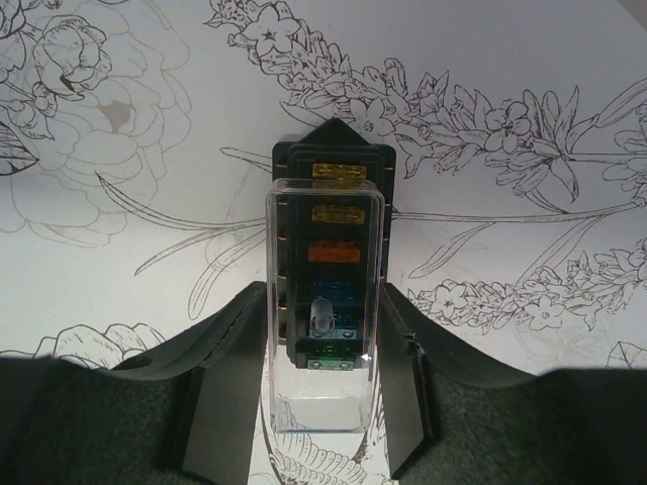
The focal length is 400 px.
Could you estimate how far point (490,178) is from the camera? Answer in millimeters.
It's about 180 mm away.

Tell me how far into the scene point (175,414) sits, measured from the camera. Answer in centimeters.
That's 5.6 cm.

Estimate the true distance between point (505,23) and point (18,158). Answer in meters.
Somewhere around 0.214 m.

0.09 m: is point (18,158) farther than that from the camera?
Yes.

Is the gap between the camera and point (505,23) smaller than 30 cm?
Yes.

